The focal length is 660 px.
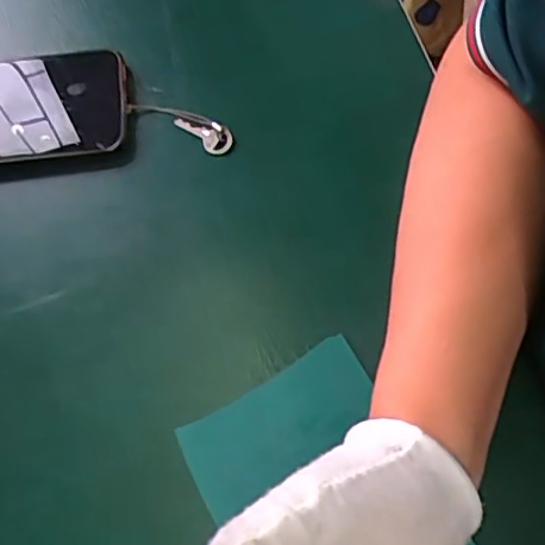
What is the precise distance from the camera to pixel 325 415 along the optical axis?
0.335 metres

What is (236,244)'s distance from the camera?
0.375 m

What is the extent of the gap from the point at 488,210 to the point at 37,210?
254 millimetres

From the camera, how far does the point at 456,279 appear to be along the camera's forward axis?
0.914 ft

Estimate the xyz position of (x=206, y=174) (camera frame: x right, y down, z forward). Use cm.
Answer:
(-3.9, -5.8, 39.6)

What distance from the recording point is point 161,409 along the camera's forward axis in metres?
0.344

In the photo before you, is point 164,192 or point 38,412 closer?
point 38,412

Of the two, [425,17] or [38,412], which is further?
[425,17]

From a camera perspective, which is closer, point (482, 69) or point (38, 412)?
point (482, 69)

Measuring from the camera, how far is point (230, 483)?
1.050 ft

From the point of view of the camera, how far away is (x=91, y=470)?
338 mm

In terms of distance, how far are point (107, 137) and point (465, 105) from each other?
0.684ft

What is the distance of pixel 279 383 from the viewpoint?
13.55 inches

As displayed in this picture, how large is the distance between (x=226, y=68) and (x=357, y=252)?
0.501ft

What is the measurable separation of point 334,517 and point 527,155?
0.182 meters

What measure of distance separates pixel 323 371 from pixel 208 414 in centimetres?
6.3

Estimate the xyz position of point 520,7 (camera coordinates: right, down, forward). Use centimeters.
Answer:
(10.4, -11.1, 27.5)

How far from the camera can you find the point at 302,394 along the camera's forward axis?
0.341m

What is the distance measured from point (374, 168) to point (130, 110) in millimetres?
153

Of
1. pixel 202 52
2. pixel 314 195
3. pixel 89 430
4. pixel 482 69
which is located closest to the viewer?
pixel 482 69

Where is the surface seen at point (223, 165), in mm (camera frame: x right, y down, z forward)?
(-29, -63, 396)

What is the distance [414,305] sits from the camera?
28.4cm

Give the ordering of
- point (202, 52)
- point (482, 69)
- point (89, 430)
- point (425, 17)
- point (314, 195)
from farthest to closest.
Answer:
point (425, 17) → point (202, 52) → point (314, 195) → point (89, 430) → point (482, 69)
